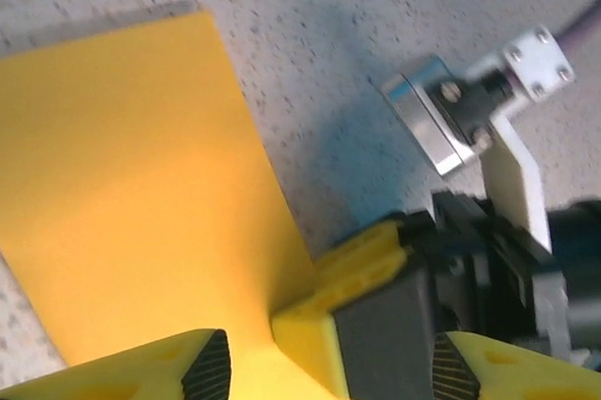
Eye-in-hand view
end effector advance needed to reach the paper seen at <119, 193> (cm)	7.7
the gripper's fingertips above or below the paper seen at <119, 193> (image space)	below
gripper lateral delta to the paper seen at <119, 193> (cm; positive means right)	-7.5
